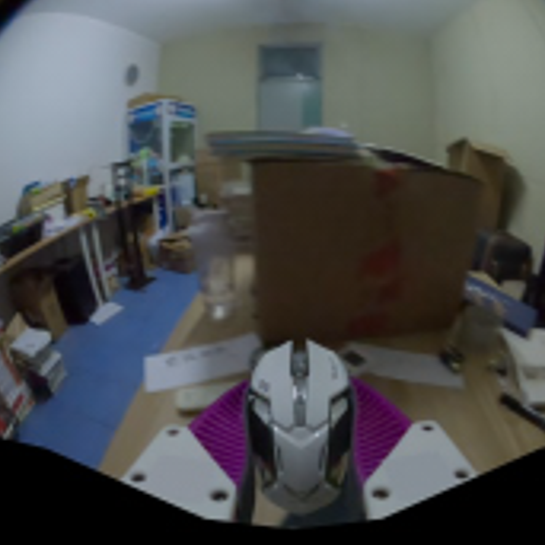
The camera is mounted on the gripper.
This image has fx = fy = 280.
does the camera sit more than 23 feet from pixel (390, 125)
no
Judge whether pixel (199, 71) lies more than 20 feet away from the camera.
no
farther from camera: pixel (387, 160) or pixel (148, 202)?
pixel (148, 202)
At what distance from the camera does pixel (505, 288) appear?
4.2 feet
